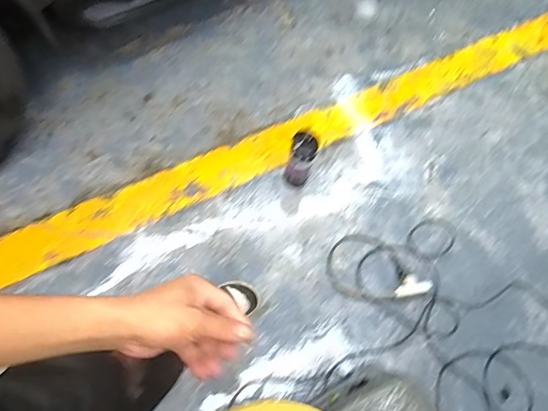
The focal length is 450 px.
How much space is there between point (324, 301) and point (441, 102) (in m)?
0.856

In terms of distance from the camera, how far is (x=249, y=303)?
1.236 metres

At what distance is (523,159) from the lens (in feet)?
5.092

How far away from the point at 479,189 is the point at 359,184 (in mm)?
401

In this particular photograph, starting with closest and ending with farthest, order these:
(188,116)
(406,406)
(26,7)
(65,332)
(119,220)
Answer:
(65,332), (406,406), (26,7), (119,220), (188,116)

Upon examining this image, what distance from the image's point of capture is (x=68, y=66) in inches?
60.91

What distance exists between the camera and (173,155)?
1491 mm

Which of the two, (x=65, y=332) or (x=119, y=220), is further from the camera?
(x=119, y=220)

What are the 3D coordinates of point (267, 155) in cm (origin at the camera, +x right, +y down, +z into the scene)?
(-2.2, -16.5, 149.9)

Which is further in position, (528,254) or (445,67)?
(445,67)

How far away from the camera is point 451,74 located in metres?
1.685

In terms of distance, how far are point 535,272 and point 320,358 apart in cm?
71.0

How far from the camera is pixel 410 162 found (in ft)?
5.020

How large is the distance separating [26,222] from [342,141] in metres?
1.033

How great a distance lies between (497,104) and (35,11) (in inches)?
59.40

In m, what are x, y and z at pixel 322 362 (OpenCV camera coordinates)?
(0.136, 0.440, 1.266)

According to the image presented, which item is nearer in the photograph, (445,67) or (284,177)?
(284,177)

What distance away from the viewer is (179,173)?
145.4 cm

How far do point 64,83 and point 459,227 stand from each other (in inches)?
54.82

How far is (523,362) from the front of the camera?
4.202 feet

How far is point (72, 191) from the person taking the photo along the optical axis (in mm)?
1412

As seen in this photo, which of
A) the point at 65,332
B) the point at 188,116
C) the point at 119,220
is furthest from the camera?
the point at 188,116

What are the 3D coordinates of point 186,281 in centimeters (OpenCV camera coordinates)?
(-8.4, 7.3, 43.7)
